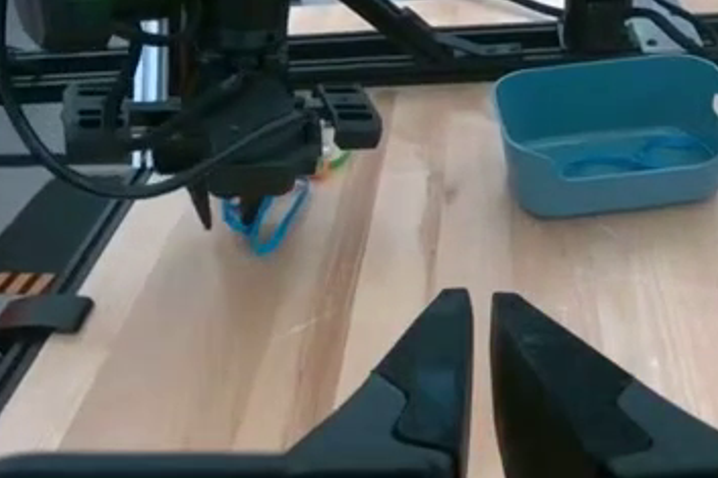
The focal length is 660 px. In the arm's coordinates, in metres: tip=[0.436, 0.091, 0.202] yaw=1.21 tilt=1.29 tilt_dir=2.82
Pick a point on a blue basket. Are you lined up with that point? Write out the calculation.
Blue basket: pixel (621, 127)
Where the gripper would land if it went straight down: below the picture
Gap right in the picture: about 0.108 m
Gap up in the picture: about 0.344 m
Picture right, in the arm's axes = (cos(yaw), sin(yaw)) = (cos(1.21), sin(1.21)) = (0.353, 0.936)
Picture up, in the arm's axes = (-sin(yaw), cos(yaw)) = (-0.936, 0.353)
Move = gap right * picture right + gap up * picture up = 0.108 * (0.353, 0.936) + 0.344 * (-0.936, 0.353) = (-0.284, 0.223) m
Goal = tip + move = (0.436, 0.091) + (-0.284, 0.223) = (0.152, 0.314) m
Length of the move = sqrt((-0.284)^2 + 0.223^2) = 0.361 m
Lined up (within 0.02 m)? 0.361 >= 0.02, so no
